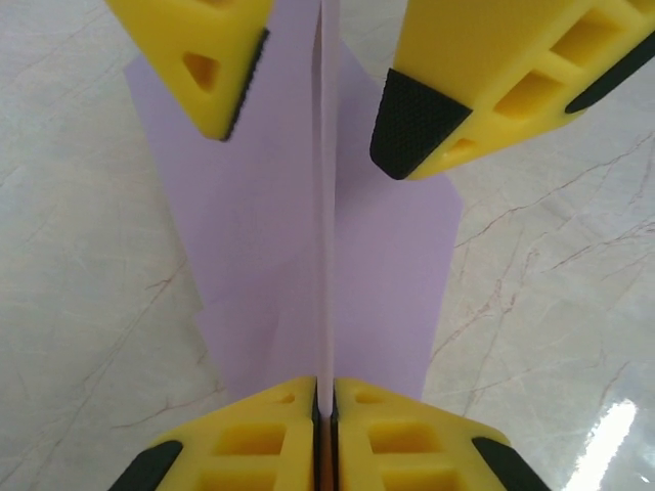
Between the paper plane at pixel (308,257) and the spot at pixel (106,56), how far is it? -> 5 in
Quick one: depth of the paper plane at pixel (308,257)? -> 5 in
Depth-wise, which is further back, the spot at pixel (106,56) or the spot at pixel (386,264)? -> The spot at pixel (106,56)
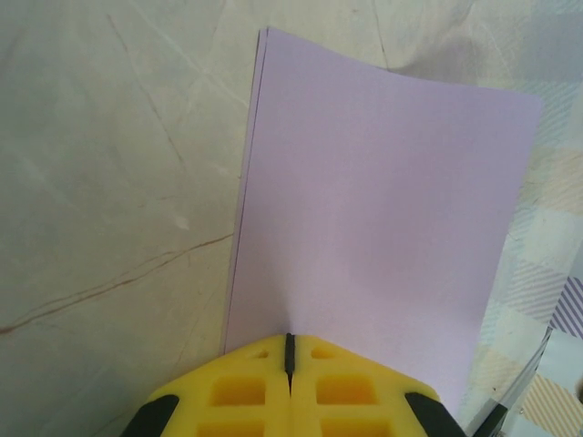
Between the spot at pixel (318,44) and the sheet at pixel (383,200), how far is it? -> 2 in
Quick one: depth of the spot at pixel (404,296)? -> 4 in
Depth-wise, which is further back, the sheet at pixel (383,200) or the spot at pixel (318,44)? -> The sheet at pixel (383,200)
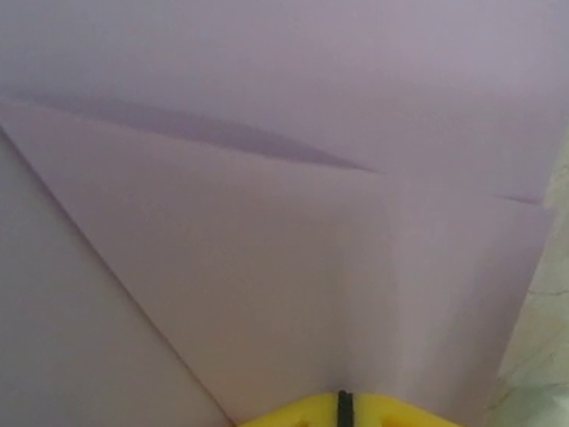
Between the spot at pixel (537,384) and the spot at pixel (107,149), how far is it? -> 5 in
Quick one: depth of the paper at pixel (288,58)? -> 3 in
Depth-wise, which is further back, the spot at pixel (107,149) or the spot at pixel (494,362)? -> The spot at pixel (494,362)
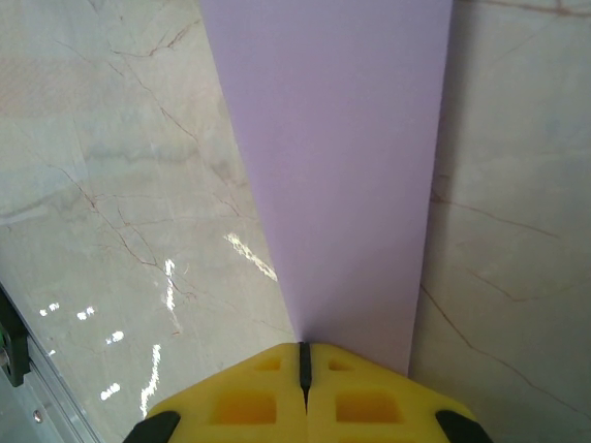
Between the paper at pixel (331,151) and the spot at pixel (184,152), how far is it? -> 2 in
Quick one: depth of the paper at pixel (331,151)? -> 3 in
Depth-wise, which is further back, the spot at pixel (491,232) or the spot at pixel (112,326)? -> The spot at pixel (112,326)
